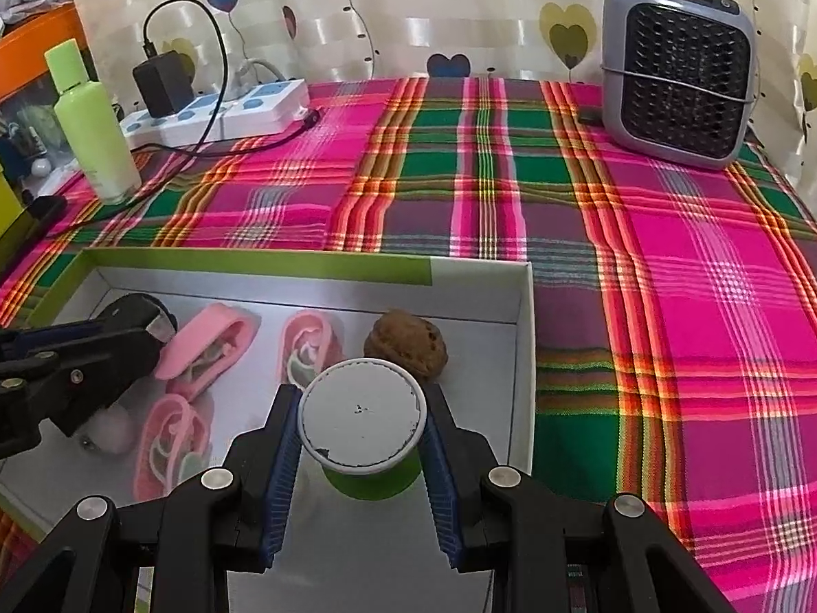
Question: Trading the positions of the white lid and the grey heater, which of them, the grey heater or the white lid, moves to the left?
Answer: The grey heater

Question: On the horizontal interval spanning the centers of the grey heater and the white lid, which end, right or left, is the grey heater at?
Answer: Right

Question: Reading the picture as a north-up map, is the white lid further north than the grey heater?
Answer: No

